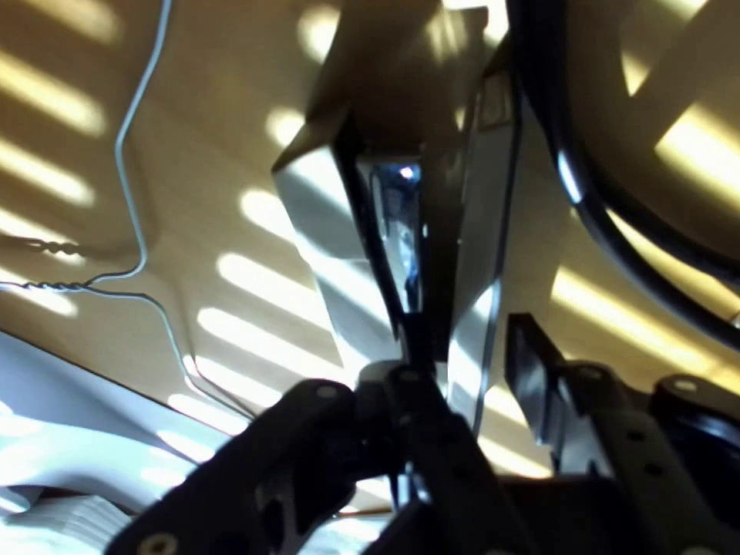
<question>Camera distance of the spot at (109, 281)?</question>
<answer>21.7cm.</answer>
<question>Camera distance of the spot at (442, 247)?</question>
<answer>18.5cm.</answer>
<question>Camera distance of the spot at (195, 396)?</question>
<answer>25.3cm.</answer>
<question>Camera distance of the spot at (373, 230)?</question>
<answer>15.1cm.</answer>
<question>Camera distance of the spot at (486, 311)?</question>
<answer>16.5cm.</answer>
